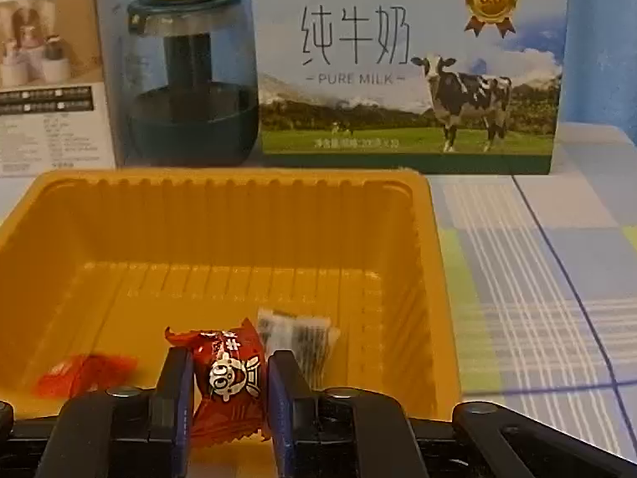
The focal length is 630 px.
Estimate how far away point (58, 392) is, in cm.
32.4
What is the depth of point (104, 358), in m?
0.35
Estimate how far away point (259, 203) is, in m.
0.42
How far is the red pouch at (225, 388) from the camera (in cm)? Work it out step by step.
Actual size ≈ 2.5 cm
Edge pixels: (212, 331), (237, 439)
Size in pixels = √((237 − 212)² + (439 − 331)²) = 111 px
Depth = focal length × actual size ÷ size in pixels = 630 × 2.5 ÷ 111 = 14.2 cm
